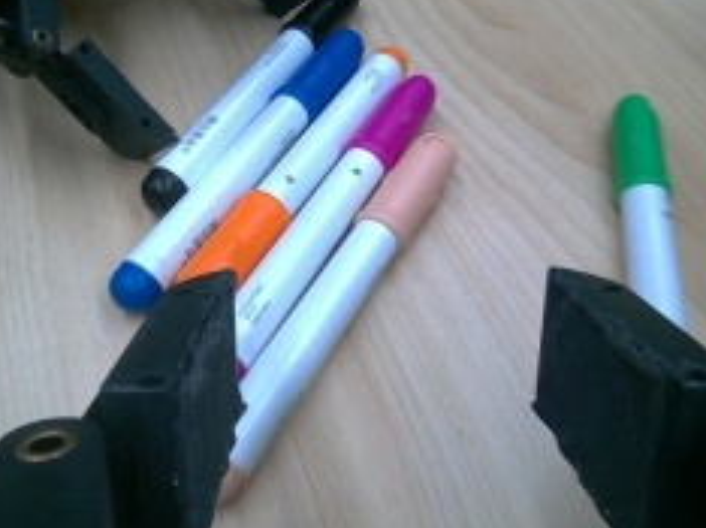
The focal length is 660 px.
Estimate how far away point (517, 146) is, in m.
0.236
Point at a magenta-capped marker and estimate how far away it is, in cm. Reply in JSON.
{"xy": [390, 128], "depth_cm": 21.4}
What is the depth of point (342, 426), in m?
0.173
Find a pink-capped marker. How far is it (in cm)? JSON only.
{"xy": [276, 285], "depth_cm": 17.9}
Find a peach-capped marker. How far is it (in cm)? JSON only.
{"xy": [276, 384], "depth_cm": 16.4}
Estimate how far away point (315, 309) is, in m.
0.177
